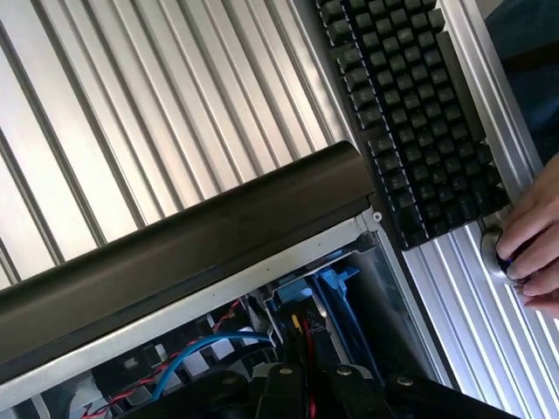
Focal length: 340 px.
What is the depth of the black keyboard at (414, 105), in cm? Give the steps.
Actual span ~ 11.8 cm
Endpoints: (358, 126), (467, 87)
Span in the image = sqrt((467 - 358)**2 + (126 - 87)**2) = 116 px
Depth = focal length * actual span / span in the image = 340 * 11.8 / 116 = 34.6 cm
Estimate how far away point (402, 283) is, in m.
0.178
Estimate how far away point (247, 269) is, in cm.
16.5
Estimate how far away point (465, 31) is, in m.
0.376
